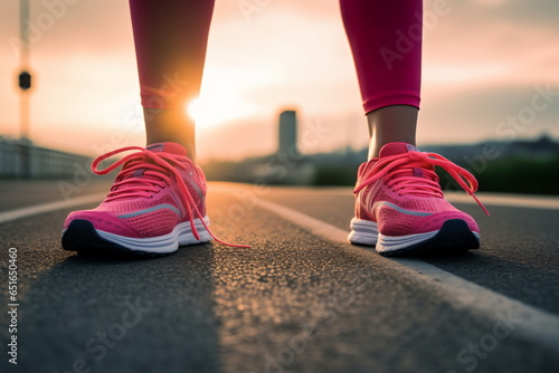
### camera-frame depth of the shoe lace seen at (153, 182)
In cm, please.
96.1cm

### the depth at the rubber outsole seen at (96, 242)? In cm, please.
85.5cm

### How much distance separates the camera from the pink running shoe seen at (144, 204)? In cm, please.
92.3cm

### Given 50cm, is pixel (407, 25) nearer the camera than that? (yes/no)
no

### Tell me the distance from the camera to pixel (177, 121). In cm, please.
102.6cm

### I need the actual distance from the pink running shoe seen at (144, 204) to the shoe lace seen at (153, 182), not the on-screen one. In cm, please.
4.8cm

